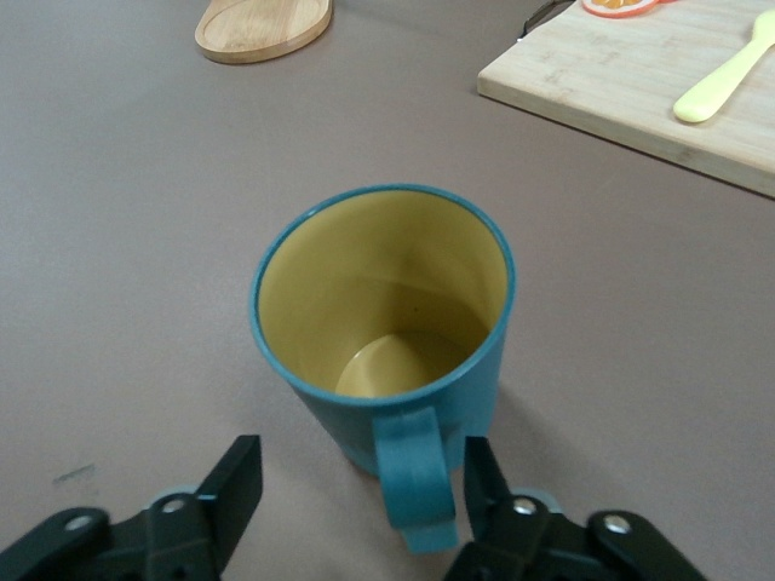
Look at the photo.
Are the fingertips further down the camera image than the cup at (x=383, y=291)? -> Yes
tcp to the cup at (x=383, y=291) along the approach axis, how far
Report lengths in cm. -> Around 4.9 centimetres
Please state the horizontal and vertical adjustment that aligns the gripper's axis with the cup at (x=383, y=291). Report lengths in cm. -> 0.7 centimetres to the right / 6.0 centimetres up
